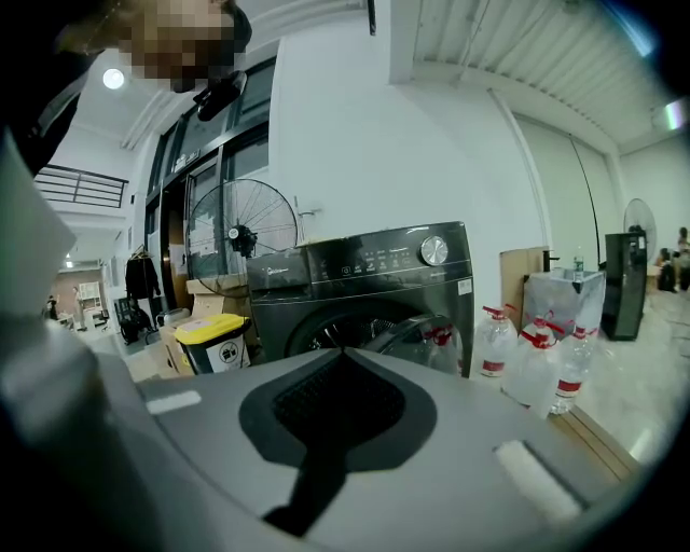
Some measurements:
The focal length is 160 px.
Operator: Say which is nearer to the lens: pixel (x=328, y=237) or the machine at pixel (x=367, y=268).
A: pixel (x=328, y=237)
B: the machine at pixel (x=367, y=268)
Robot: B
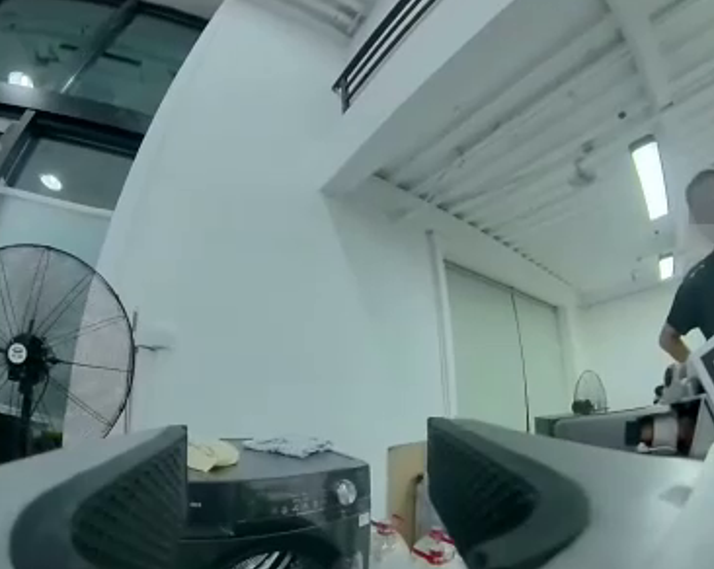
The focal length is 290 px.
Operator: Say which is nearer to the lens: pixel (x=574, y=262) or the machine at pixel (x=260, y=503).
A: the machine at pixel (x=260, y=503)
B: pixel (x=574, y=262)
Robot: A
